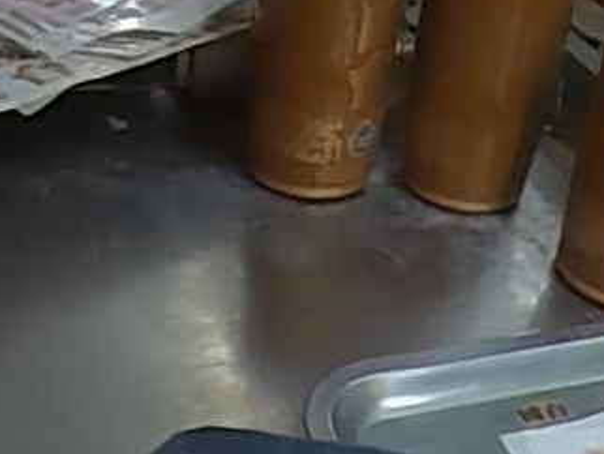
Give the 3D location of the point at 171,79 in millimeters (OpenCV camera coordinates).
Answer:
(-90, -102, 753)

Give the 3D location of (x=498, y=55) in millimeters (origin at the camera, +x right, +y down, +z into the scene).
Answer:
(116, -102, 637)

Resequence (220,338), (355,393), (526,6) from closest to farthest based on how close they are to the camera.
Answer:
(355,393) < (220,338) < (526,6)

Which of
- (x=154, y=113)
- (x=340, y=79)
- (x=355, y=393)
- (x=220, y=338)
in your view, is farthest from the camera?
(x=154, y=113)

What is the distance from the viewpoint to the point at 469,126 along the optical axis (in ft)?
2.110

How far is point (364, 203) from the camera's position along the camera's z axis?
656 mm

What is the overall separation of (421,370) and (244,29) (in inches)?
11.70

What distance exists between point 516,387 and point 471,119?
7.69 inches

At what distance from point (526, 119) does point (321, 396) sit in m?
0.271

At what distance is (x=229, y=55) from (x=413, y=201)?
0.543 ft

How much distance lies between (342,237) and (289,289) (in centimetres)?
6.5

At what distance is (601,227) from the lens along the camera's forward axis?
0.563 metres

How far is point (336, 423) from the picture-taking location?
1.527 ft

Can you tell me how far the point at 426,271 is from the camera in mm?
605

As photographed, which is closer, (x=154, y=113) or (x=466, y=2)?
(x=466, y=2)

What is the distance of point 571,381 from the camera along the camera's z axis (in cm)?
51.5

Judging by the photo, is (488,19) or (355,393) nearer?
(355,393)

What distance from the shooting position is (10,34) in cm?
63.4

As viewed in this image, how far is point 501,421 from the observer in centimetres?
49.2

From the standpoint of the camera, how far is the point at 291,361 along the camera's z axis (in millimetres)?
545

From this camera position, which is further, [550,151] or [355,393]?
[550,151]

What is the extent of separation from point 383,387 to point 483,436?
0.050 m

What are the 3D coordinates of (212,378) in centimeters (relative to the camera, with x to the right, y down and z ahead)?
(-4.1, 6.9, 50.0)
